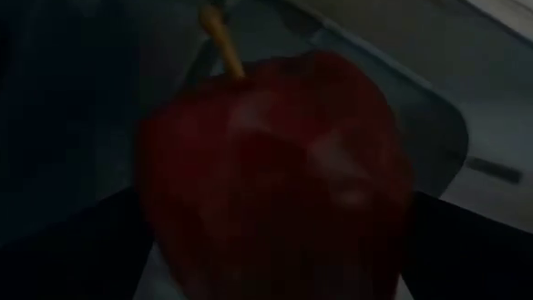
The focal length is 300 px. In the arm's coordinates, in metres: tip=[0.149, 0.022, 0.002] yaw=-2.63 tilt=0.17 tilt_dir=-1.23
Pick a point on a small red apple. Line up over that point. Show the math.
Small red apple: pixel (278, 174)
Spot straight below the gripper: (270, 191)
Gap right in the image ≈ -0.003 m
Gap up in the image ≈ 0.018 m
Image right, in the arm's axes = (cos(yaw), sin(yaw)) = (cos(-2.63), sin(-2.63)) = (-0.872, -0.490)
Image up, in the arm's axes = (-sin(yaw), cos(yaw)) = (0.490, -0.872)
Move = gap right · image right + gap up · image up = -0.003 · (-0.872, -0.490) + 0.018 · (0.490, -0.872) = (0.011, -0.014) m
Target = tip + move = (0.149, 0.022) + (0.011, -0.014) = (0.160, 0.008) m
Distance to move = √(0.011² + (-0.014)²) = 0.018 m
Lined up to begin with (within 0.02 m)? 0.018 < 0.02, so yes
